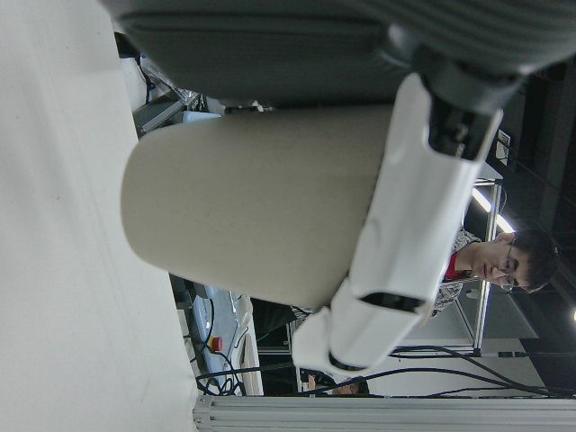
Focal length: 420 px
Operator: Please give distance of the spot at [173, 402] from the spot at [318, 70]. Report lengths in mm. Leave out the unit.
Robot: 561
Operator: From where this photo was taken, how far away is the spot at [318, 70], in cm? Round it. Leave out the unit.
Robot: 9
